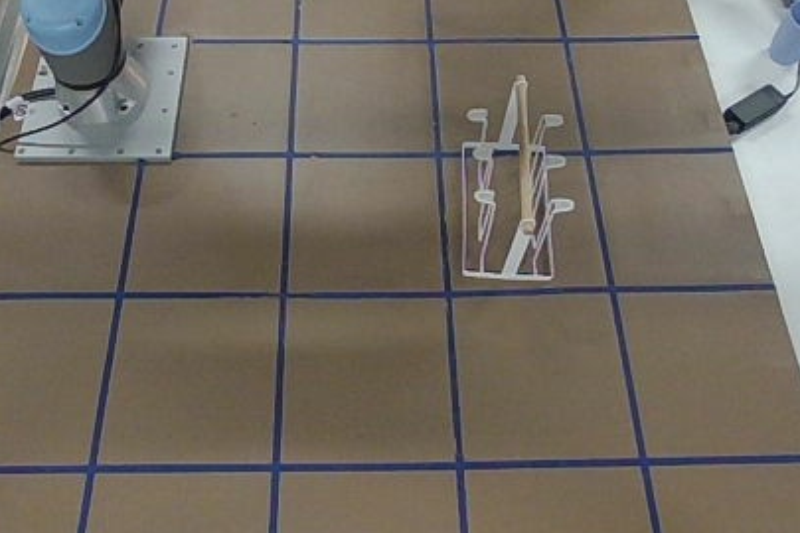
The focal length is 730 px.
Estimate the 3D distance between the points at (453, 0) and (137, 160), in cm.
63.4
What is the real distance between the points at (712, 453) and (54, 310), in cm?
92.3
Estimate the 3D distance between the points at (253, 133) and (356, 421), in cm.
49.4
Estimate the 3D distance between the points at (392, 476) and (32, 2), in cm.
81.2
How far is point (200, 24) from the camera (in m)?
1.314
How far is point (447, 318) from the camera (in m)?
1.044
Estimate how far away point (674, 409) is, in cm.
97.8
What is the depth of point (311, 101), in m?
1.231
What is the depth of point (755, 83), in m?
1.342
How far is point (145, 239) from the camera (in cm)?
111.2
